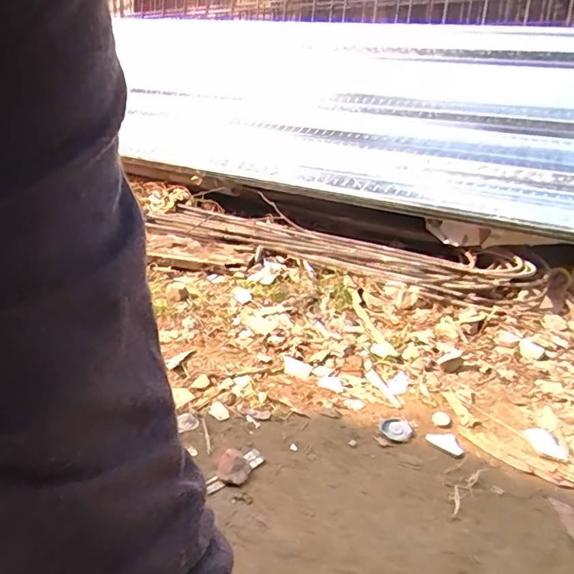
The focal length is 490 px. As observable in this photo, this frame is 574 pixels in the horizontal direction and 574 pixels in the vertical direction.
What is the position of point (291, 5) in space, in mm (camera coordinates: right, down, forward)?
(22, -1374, 2369)

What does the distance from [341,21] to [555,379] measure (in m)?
1.888

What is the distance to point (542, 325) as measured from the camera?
1260 millimetres

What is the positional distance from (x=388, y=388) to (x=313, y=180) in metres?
0.794

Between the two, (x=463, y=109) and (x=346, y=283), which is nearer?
(x=346, y=283)

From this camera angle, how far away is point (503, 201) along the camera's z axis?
57.97 inches

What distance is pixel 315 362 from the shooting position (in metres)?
1.045

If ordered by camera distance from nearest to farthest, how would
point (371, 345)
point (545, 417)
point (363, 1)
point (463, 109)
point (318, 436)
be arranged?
point (318, 436), point (545, 417), point (371, 345), point (463, 109), point (363, 1)

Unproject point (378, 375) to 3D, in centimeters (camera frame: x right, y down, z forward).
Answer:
(19.1, 18.5, 102.1)

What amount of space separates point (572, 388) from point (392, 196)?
702 millimetres

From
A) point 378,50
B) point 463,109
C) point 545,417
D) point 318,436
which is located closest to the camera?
point 318,436

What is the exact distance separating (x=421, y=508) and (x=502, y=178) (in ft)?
3.569

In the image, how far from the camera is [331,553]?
640 mm

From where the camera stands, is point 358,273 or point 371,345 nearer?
point 371,345

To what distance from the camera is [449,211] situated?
4.537ft

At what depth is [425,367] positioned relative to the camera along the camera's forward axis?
106.4cm

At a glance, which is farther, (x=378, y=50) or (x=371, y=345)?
(x=378, y=50)

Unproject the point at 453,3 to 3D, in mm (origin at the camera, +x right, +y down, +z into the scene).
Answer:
(724, -1230, 2111)

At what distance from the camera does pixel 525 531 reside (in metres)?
0.713

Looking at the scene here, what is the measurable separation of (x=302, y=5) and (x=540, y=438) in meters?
2.226

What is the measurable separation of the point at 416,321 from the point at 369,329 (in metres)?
0.137

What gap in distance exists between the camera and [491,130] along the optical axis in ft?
5.881

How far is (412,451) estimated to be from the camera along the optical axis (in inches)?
32.64
